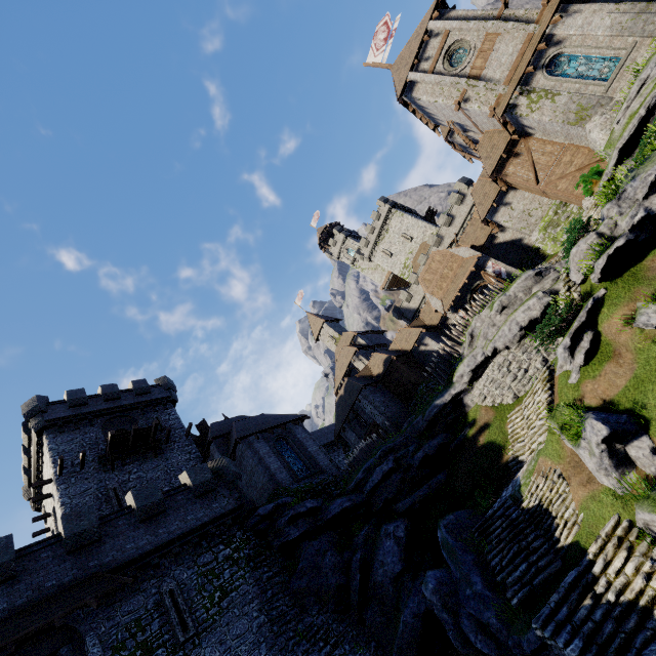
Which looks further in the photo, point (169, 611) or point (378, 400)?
point (378, 400)

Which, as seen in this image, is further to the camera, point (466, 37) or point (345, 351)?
point (345, 351)

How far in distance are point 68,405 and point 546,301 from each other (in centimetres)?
3665

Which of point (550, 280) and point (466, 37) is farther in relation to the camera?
point (466, 37)

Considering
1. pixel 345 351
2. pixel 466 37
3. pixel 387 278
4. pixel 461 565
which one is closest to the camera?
pixel 461 565

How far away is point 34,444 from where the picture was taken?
2636cm

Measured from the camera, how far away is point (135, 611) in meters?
14.5

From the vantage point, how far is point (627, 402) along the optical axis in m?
10.9

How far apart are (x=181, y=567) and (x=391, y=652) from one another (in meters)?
10.8

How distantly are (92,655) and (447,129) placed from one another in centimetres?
4442

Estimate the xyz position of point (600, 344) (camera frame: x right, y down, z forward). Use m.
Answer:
(10.49, 0.65, 12.64)

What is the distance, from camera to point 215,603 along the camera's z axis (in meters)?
15.8

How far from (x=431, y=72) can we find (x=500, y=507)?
2966 cm

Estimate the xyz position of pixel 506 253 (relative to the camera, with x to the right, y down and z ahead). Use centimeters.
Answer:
(1667, -693, 3058)

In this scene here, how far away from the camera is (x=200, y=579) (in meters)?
16.4

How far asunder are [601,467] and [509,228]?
80.2 feet

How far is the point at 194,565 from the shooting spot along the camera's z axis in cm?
1681

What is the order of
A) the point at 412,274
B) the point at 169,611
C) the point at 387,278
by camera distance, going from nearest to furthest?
the point at 169,611, the point at 412,274, the point at 387,278

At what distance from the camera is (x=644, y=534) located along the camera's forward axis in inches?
347

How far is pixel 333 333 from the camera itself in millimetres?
50125

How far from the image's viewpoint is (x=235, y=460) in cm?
2431

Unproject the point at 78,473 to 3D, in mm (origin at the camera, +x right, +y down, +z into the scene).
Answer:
(-18251, 10606, 23984)

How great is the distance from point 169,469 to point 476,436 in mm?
23547
